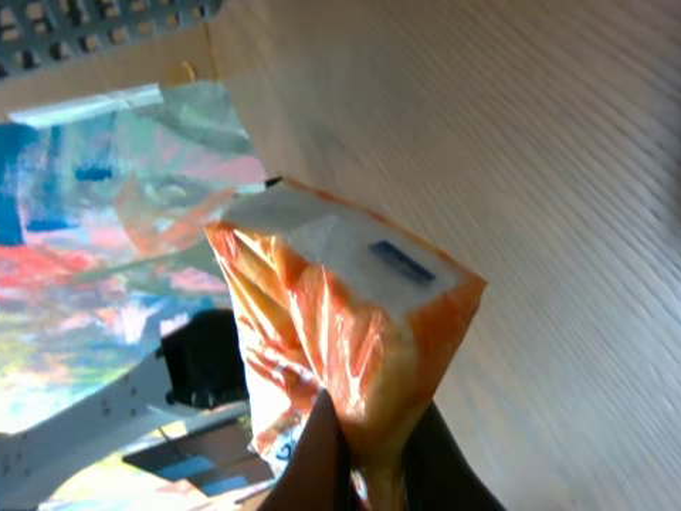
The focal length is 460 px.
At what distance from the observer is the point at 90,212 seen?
0.95m

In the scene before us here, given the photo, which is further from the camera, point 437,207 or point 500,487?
point 500,487

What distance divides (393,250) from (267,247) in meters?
0.03

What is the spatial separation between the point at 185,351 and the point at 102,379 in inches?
41.42

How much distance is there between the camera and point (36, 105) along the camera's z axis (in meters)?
0.78

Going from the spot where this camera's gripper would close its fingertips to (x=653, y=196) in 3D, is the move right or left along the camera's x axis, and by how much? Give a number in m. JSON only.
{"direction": "right", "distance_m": 0.074}

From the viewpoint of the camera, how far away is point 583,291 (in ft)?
0.48

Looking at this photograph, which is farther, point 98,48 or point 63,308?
point 63,308

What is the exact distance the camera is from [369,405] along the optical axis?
0.07m

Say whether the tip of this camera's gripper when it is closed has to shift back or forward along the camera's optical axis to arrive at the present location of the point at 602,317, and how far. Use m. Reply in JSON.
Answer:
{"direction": "forward", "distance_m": 0.047}

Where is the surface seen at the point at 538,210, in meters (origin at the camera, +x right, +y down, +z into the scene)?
(0.068, -0.015, 0.154)

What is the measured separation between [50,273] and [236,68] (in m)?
0.70

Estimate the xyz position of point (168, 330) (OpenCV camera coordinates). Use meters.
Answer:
(-0.469, 0.204, 1.283)

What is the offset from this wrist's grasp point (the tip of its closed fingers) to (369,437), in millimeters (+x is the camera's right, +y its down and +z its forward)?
(0, -6, -24)

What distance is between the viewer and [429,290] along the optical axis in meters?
0.07

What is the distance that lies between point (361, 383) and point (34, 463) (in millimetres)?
496

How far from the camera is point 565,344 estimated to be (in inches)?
6.44

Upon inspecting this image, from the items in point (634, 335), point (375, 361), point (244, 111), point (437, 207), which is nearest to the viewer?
point (375, 361)

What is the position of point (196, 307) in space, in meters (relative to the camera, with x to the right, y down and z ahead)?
(-0.386, 0.140, 1.262)

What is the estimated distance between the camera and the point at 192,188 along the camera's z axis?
997 mm

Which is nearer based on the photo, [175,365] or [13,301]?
[175,365]

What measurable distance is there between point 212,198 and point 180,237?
0.427ft

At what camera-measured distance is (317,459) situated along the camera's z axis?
0.209ft

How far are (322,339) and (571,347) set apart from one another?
120 mm

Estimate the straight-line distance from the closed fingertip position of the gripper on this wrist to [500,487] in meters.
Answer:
0.21

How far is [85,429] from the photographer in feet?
1.45

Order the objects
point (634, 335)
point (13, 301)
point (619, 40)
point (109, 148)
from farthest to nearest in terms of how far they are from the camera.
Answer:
point (13, 301) → point (109, 148) → point (634, 335) → point (619, 40)
